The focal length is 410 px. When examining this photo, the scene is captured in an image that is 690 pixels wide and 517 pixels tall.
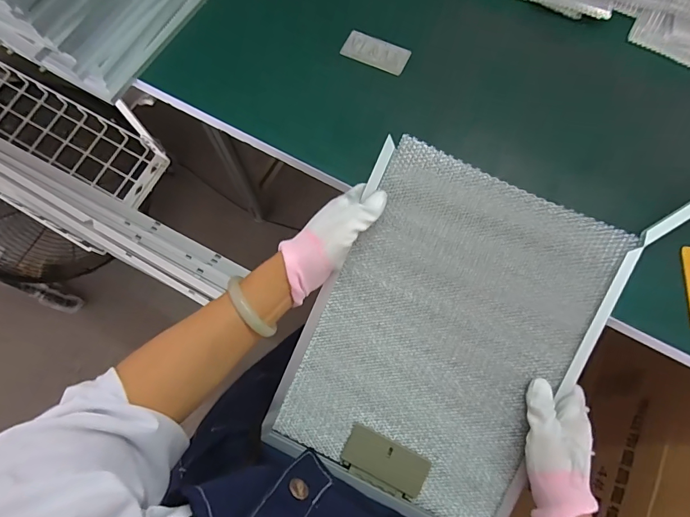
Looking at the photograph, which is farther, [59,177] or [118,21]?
[59,177]

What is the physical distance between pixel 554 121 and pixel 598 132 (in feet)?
0.156

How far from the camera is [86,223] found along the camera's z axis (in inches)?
23.25

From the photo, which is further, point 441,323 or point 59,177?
point 59,177

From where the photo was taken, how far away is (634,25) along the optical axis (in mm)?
496

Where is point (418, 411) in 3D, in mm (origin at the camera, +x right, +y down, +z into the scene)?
(76, 156, 416)

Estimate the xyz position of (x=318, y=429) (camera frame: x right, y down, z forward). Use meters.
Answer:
(-0.028, 0.178, 0.423)

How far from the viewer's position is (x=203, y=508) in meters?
0.231

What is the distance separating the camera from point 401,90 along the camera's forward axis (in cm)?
48.3

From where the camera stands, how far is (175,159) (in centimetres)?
117.0

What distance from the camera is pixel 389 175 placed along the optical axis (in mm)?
403

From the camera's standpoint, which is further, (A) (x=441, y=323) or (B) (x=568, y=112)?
(B) (x=568, y=112)

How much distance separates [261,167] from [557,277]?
2.768ft

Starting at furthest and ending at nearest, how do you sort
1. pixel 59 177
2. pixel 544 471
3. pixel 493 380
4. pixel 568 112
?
pixel 59 177 > pixel 568 112 > pixel 493 380 > pixel 544 471

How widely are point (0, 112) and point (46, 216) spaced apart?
27.1 centimetres

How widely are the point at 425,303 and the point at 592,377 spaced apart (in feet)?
1.687

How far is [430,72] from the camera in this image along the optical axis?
0.483 m

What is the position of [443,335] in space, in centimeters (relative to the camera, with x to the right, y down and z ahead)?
(10.0, 7.9, 41.4)

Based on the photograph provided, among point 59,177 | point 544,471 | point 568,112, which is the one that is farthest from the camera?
point 59,177

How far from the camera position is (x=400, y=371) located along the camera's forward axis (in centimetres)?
41.8

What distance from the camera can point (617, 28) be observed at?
1.633ft

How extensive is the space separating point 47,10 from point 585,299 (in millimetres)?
572

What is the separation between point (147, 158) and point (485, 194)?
54.0cm
